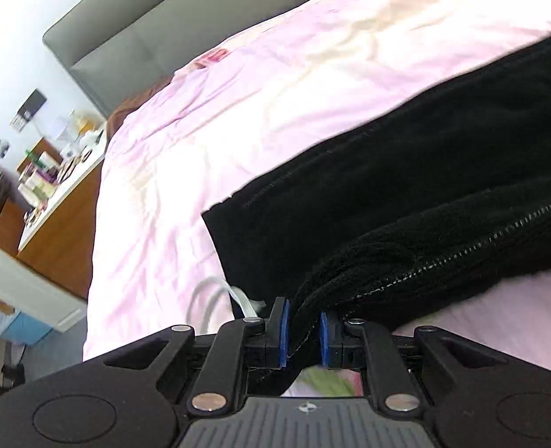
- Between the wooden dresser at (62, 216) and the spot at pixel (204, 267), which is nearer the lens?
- Depth-wise, of the spot at pixel (204, 267) and the wooden dresser at (62, 216), the nearer is the spot at pixel (204, 267).
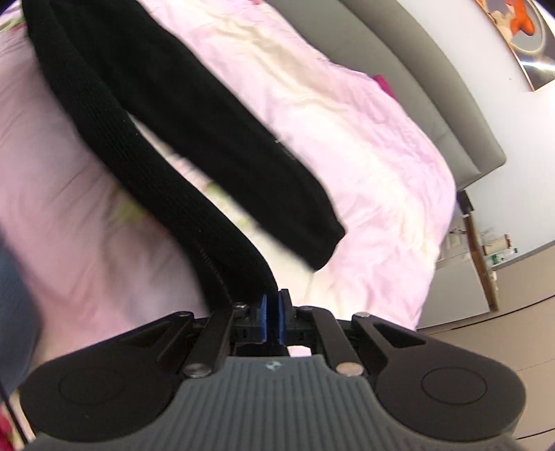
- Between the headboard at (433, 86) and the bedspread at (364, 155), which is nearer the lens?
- Depth-wise, of the bedspread at (364, 155) and the headboard at (433, 86), the nearer is the bedspread.
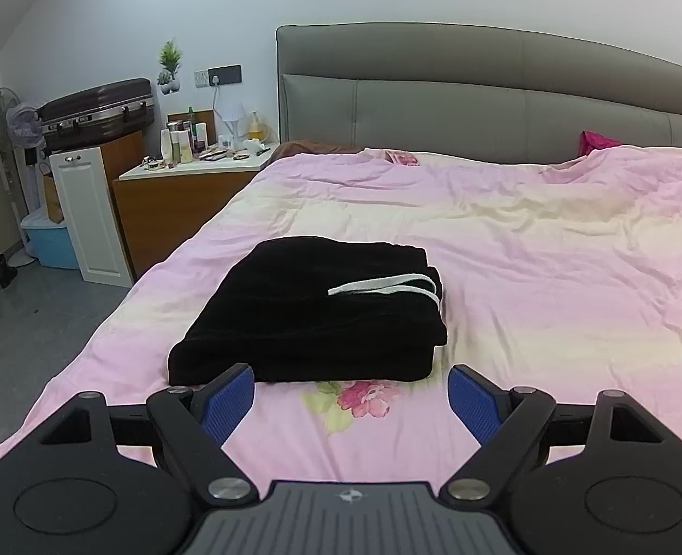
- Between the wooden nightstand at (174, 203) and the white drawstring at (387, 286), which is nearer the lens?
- Depth-wise, of the white drawstring at (387, 286) and the wooden nightstand at (174, 203), the nearer is the white drawstring.
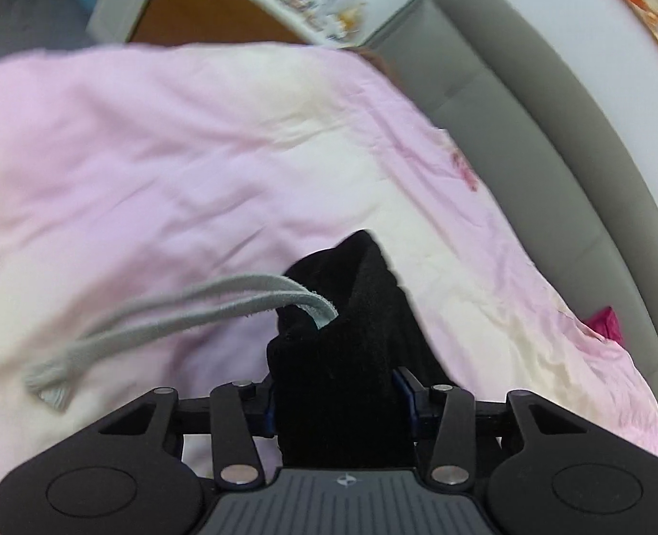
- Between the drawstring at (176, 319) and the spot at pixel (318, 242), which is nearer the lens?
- Depth-wise, of the spot at pixel (318, 242) and the drawstring at (176, 319), the nearer is the drawstring at (176, 319).
